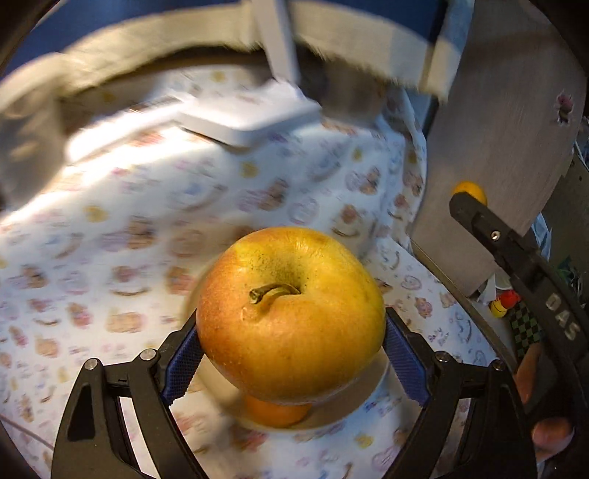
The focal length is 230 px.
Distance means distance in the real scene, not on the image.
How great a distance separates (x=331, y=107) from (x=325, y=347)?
0.253 m

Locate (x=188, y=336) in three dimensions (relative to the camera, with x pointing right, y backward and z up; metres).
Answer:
(-0.045, -0.084, -0.039)

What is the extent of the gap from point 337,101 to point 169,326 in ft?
0.991

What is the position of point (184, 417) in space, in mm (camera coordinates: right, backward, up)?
(-92, -134, -145)

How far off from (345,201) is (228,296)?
218mm

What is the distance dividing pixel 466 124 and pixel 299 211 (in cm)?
26.3

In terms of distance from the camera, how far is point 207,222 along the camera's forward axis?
0.194 m

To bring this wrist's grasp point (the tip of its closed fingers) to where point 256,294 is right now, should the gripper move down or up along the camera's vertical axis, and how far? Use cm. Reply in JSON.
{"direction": "up", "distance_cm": 1.8}

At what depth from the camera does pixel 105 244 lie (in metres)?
0.142

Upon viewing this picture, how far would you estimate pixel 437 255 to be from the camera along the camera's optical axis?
314 millimetres

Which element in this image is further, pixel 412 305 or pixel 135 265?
pixel 412 305

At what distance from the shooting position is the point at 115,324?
173 millimetres

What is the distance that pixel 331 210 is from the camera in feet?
0.875

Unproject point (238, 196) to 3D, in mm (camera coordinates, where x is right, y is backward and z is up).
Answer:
(-49, -195, 44)

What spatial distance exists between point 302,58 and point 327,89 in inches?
1.95

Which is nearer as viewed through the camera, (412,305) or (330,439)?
(330,439)

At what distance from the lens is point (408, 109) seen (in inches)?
9.39

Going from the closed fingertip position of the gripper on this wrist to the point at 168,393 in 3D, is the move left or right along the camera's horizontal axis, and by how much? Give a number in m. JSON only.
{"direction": "left", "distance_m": 0.043}

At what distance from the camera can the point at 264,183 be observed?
20.1 centimetres

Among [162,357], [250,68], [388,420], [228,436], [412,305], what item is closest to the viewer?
[162,357]

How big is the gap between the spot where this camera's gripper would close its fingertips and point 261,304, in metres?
0.056

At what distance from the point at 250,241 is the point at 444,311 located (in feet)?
0.977

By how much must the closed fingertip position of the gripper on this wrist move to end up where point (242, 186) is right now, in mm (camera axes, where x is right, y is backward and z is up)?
(-44, -60, 87)

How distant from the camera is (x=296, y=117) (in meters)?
0.177

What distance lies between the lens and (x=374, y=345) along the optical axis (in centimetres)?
8.2

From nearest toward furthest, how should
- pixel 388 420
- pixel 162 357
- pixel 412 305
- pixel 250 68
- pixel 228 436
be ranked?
pixel 162 357, pixel 228 436, pixel 388 420, pixel 250 68, pixel 412 305
